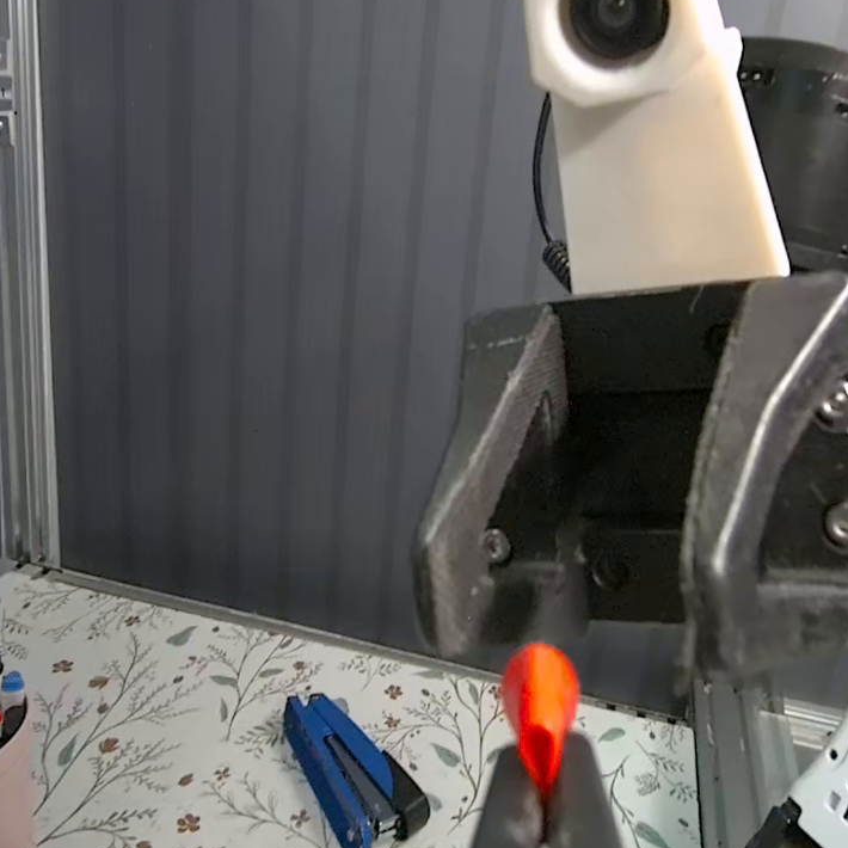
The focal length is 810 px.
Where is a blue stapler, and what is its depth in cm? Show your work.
Pixel: (370, 798)
Edges: (301, 697), (388, 830)
Size in pixels = √((388 − 301)² + (830 − 697)²) = 159 px
True size ≈ 12.9 cm
Depth = focal length × true size / size in pixels = 810 × 12.9 / 159 = 65.7 cm
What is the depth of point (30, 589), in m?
0.803
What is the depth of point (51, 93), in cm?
77.1
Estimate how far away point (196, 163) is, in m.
0.764
